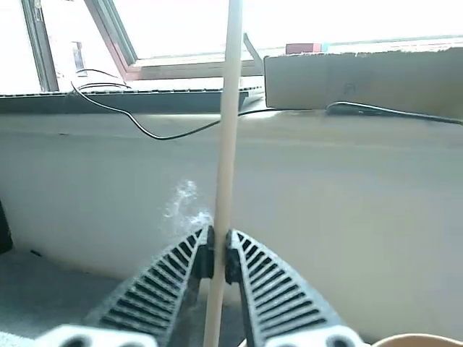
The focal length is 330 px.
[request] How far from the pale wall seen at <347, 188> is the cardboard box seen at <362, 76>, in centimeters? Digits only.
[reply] 11.7
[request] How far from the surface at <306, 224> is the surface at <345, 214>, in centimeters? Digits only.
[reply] 4.6
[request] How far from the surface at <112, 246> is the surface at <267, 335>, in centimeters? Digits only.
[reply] 50.1
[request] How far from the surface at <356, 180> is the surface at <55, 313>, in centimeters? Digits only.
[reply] 45.7
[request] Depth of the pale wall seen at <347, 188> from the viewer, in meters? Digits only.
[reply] 0.343
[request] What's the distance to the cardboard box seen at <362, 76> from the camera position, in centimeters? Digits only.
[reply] 28.1
